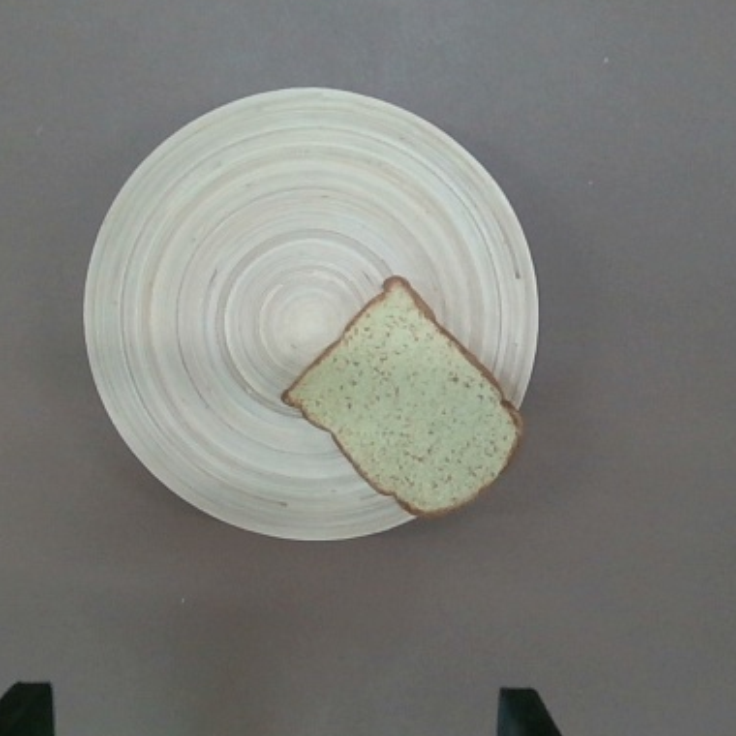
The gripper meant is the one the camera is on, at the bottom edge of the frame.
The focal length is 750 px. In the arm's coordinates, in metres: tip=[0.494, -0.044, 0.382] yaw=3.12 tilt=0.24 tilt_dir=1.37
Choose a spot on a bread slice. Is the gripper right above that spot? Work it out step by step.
Bread slice: pixel (427, 427)
Going straight down, the gripper lands at: (334, 333)
Error right in the picture ≈ 0.062 m
Error up in the picture ≈ -0.056 m
Picture right, in the arm's axes = (cos(yaw), sin(yaw)) = (cos(3.12), sin(3.12)) = (-1.000, 0.022)
Picture up, in the arm's axes = (-sin(yaw), cos(yaw)) = (-0.022, -1.000)
Move = error right × picture right + error up × picture up = 0.062 × (-1.000, 0.022) + (-0.056) × (-0.022, -1.000) = (-0.061, 0.057) m
Target = tip + move = (0.494, -0.044) + (-0.061, 0.057) = (0.433, 0.013) m
Distance to move = √((-0.061)² + 0.057²) = 0.083 m
Lined up (within 0.02 m)? 0.083 ≥ 0.02, so no
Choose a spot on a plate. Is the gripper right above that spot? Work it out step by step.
Plate: pixel (268, 219)
Going straight down, the gripper lands at: (334, 333)
Error right in the picture ≈ -0.043 m
Error up in the picture ≈ 0.078 m
Picture right, in the arm's axes = (cos(yaw), sin(yaw)) = (cos(3.12), sin(3.12)) = (-1.000, 0.022)
Picture up, in the arm's axes = (-sin(yaw), cos(yaw)) = (-0.022, -1.000)
Move = error right × picture right + error up × picture up = -0.043 × (-1.000, 0.022) + 0.078 × (-0.022, -1.000) = (0.041, -0.079) m
Target = tip + move = (0.494, -0.044) + (0.041, -0.079) = (0.535, -0.123) m
Distance to move = √(0.041² + (-0.079)²) = 0.089 m
Lined up (within 0.02 m)? 0.089 ≥ 0.02, so no
